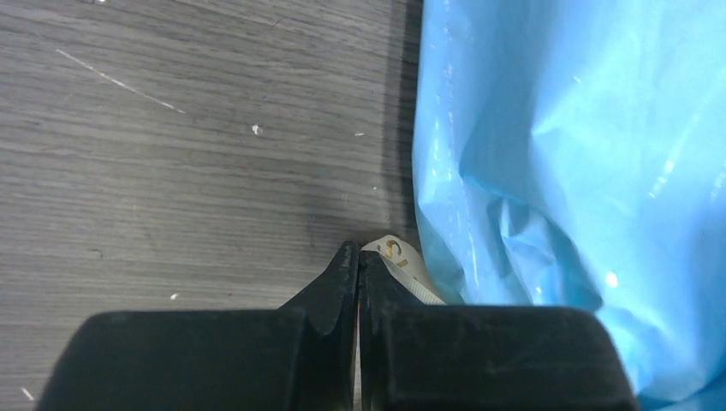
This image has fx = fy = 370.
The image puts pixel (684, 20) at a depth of 8 cm.
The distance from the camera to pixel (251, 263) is 14 cm.
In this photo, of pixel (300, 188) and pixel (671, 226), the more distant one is pixel (300, 188).
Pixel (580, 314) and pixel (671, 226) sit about 9 cm from each other.
